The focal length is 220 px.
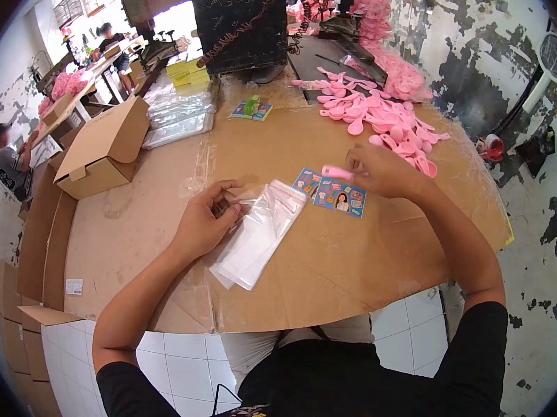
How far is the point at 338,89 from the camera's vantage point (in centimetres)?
49.7

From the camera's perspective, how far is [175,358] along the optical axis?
0.934 m

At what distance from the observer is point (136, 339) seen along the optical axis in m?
0.256

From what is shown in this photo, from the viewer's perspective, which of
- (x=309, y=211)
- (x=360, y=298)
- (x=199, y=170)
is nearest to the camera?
(x=360, y=298)

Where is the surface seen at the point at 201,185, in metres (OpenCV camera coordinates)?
(-0.153, -0.045, 0.406)

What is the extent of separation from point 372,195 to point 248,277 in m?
0.264

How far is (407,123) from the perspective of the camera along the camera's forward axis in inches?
16.70

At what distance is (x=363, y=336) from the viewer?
47.5 cm

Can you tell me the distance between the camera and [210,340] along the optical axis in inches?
39.31

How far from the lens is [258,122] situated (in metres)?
0.488

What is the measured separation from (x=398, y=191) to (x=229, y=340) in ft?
1.792

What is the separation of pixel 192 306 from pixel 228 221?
155mm

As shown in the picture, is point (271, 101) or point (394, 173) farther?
point (271, 101)

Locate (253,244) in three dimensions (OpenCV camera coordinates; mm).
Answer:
(-41, 59, 346)

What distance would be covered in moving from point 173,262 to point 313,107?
475 mm

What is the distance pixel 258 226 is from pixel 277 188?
7.8 centimetres

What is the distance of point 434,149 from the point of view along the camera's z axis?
41.7 cm

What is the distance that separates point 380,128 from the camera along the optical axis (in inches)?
16.96

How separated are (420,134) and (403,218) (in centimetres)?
24.1

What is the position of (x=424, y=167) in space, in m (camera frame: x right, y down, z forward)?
(0.306, -0.086, 0.369)

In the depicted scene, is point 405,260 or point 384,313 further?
point 384,313

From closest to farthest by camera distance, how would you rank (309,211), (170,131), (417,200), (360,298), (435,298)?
(417,200) < (360,298) < (309,211) < (170,131) < (435,298)

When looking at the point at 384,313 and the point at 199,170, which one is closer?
the point at 199,170
